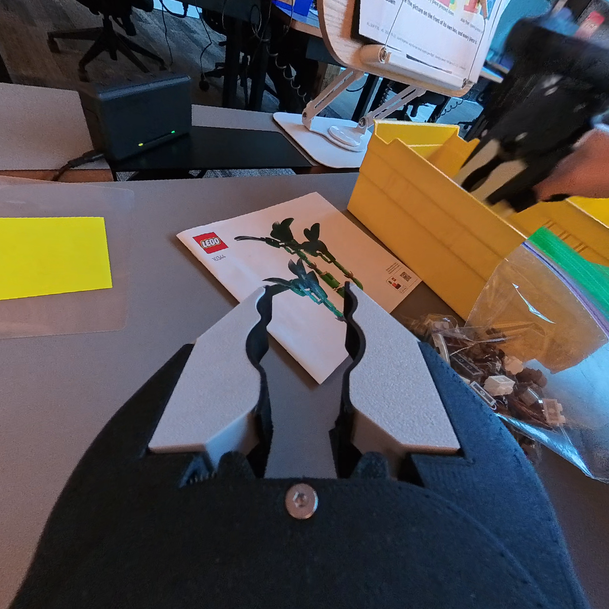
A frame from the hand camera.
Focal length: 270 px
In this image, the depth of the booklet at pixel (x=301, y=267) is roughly 10.5 inches.
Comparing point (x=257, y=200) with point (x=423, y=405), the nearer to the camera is point (x=423, y=405).
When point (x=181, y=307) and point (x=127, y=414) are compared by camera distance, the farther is point (x=181, y=307).
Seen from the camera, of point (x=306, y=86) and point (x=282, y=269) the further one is point (x=306, y=86).
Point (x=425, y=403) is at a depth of 2.8 inches.
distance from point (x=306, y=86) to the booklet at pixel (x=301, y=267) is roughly 78.9 inches
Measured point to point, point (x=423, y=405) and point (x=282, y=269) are 8.0 inches apart.
